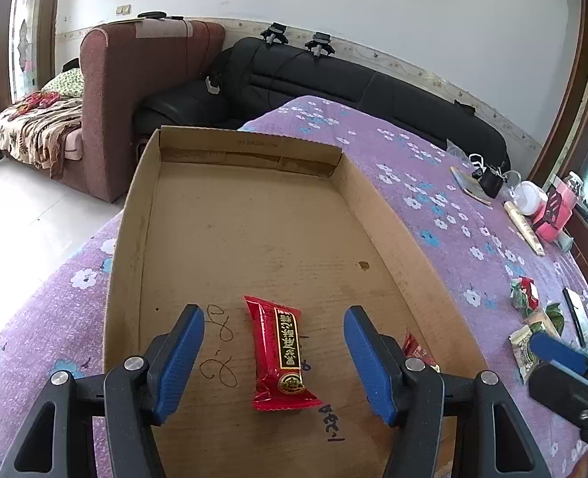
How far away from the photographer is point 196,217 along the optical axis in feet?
0.66

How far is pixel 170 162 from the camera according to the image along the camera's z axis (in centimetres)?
24.3

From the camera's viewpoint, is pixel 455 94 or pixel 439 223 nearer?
pixel 439 223

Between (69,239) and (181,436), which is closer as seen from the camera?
(181,436)

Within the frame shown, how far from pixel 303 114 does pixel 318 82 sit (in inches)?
39.98

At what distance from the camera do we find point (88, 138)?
939mm

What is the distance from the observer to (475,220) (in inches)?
14.52

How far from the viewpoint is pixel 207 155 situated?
0.25 m

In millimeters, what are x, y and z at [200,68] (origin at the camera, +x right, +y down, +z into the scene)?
(-528, -1000, 1293)

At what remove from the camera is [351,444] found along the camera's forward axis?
0.11 m

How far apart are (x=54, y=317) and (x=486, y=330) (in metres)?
0.35

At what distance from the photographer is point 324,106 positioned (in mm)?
579

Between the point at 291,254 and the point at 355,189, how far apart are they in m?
0.12

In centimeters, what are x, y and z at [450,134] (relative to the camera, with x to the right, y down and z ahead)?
(90.6, -58.9, 129.4)

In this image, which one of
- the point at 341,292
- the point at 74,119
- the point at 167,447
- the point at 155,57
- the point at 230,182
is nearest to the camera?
the point at 167,447

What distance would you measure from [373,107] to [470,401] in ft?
4.94

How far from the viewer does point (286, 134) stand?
38.5cm

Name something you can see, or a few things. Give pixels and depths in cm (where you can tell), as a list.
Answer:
- dark red bag (416, 347)
- red bar (281, 353): 12.5 cm
- box (132, 216): 14.6 cm
